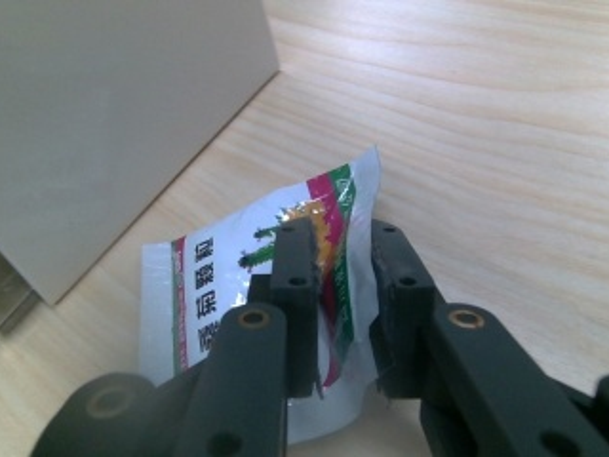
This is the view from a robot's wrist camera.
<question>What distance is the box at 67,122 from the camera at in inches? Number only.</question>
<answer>4.5</answer>
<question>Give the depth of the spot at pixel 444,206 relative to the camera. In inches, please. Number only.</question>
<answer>5.2</answer>
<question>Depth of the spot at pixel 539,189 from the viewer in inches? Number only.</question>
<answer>5.0</answer>
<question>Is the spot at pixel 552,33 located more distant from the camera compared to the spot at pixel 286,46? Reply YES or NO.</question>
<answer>NO</answer>
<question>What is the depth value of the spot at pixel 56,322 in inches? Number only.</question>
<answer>5.4</answer>
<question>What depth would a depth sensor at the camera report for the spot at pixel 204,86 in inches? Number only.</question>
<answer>5.8</answer>
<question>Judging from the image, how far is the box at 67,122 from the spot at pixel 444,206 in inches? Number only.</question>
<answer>4.5</answer>
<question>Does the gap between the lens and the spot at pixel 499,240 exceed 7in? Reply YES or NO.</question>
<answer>NO</answer>
